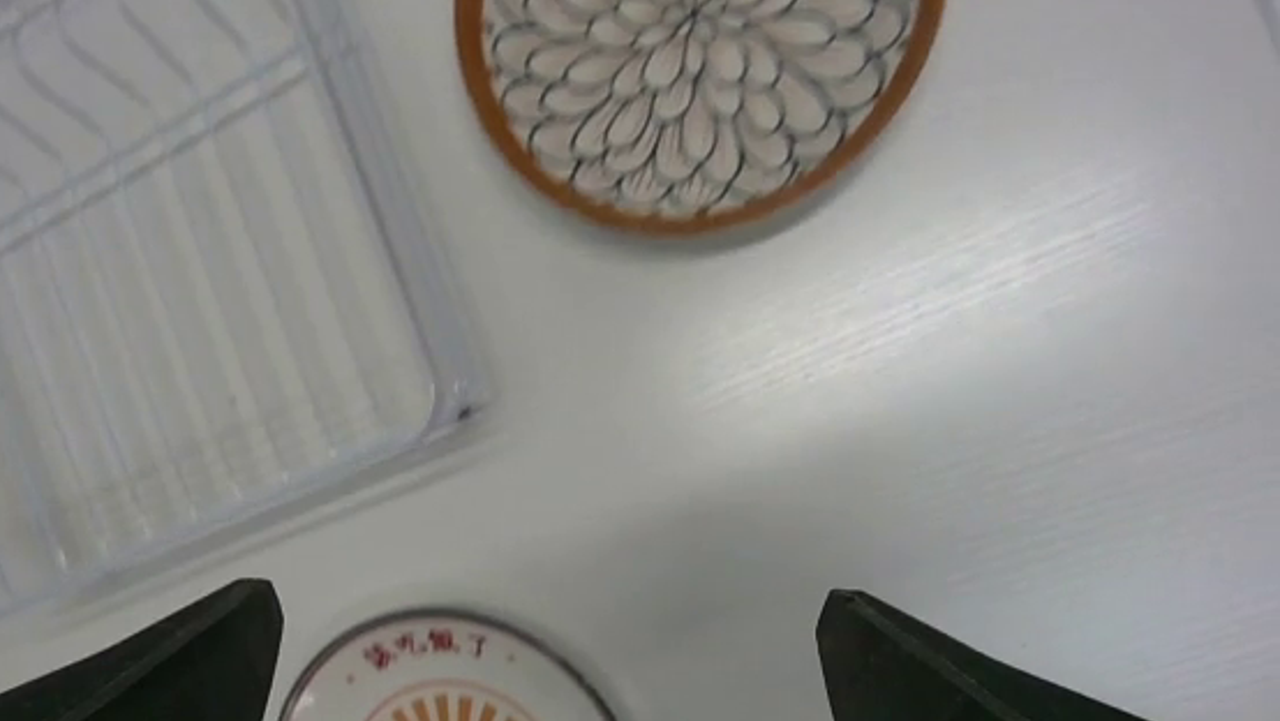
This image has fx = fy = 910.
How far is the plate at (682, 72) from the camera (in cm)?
38.0
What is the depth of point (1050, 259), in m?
0.371
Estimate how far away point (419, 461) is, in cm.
45.5
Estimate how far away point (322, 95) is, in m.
0.453
